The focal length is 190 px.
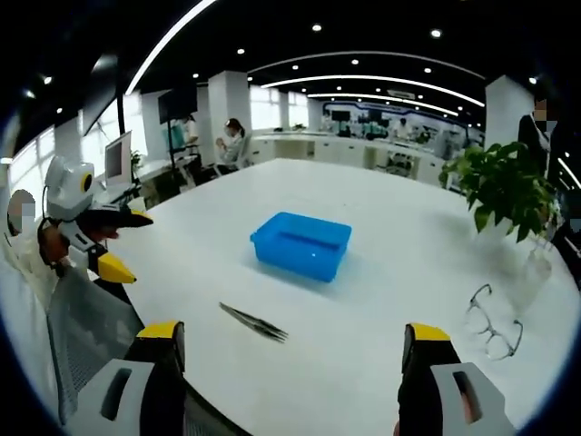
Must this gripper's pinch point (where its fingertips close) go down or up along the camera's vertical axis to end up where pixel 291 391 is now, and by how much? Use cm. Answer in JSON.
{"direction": "down", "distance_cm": 11.9}

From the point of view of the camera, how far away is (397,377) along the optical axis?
160 mm

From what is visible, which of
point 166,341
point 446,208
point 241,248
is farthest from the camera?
point 446,208

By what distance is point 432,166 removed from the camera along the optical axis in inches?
73.31

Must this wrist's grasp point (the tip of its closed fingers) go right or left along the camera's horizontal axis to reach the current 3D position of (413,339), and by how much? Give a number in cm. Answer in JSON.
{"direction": "right", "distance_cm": 5.5}

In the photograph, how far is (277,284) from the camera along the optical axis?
312 mm

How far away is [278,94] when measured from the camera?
498.0 centimetres

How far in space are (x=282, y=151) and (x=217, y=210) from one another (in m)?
3.030

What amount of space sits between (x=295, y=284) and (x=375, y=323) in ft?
0.470

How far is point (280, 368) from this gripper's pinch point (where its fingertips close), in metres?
0.122

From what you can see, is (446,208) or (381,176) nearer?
(446,208)

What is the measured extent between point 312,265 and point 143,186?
9.410 feet

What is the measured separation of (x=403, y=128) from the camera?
13.064ft

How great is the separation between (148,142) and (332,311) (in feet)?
15.656

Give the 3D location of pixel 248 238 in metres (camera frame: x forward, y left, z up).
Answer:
(0.431, 0.101, -0.013)

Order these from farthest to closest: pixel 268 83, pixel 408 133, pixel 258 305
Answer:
pixel 268 83
pixel 408 133
pixel 258 305

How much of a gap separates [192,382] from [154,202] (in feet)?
9.043

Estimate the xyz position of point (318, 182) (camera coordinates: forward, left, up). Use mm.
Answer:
(769, -105, 208)

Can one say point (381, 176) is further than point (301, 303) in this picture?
Yes

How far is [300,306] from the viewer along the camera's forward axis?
272 mm

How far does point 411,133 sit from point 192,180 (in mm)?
5176

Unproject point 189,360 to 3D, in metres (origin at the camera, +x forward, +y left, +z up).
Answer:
(0.187, 0.138, -0.170)

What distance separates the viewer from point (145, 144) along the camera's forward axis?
298.3 cm

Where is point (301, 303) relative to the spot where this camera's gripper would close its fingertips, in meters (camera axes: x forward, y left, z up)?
(0.151, -0.010, -0.046)

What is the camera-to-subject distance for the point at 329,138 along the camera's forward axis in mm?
2706

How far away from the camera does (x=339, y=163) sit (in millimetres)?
2573

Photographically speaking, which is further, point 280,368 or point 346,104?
point 346,104
